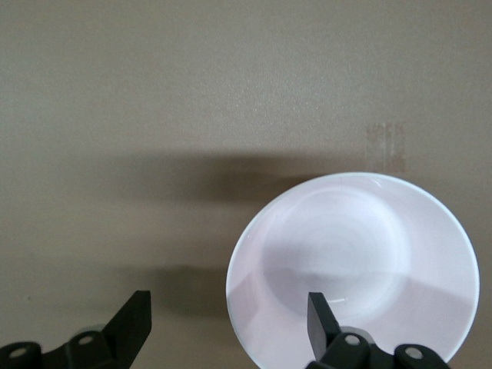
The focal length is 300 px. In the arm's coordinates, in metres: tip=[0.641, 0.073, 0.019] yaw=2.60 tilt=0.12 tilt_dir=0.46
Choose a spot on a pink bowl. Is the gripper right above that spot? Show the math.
Pink bowl: at (349, 262)
Spot straight below the gripper: (229, 300)
Offset right in the image: about 0.072 m
Offset up in the image: about 0.011 m
Image right, in the arm's axes = (cos(yaw), sin(yaw)) = (cos(2.60), sin(2.60)) = (-0.857, 0.516)
Image up, in the arm's axes = (-sin(yaw), cos(yaw)) = (-0.516, -0.857)
Move = offset right * image right + offset up * image up = 0.072 * (-0.857, 0.516) + 0.011 * (-0.516, -0.857) = (-0.067, 0.028) m
Goal = tip + move = (0.641, 0.073) + (-0.067, 0.028) = (0.574, 0.101) m
Distance to move = sqrt((-0.067)^2 + 0.028^2) = 0.073 m
Lined up (within 0.02 m)? 0.073 >= 0.02, so no
